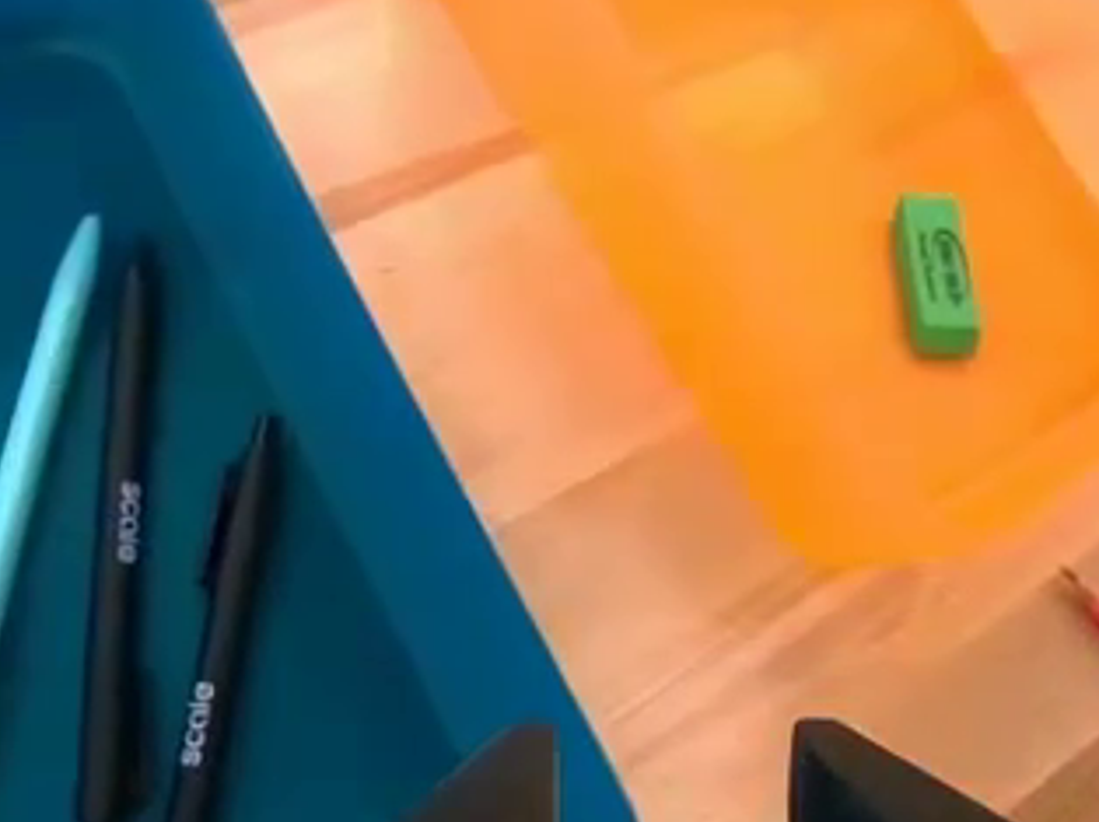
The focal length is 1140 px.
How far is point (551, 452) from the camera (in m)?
0.295
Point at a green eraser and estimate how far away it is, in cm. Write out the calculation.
Location: (943, 274)
Endpoints: (918, 194), (951, 359)
Apparent span = √((951 − 918)² + (359 − 194)²) = 168 px
True span ≈ 5.1 cm
Distance from the camera = focal length × true span ÷ apparent span = 1140 × 5.1 ÷ 168 = 34.6 cm
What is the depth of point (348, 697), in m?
0.266
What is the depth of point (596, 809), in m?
0.214
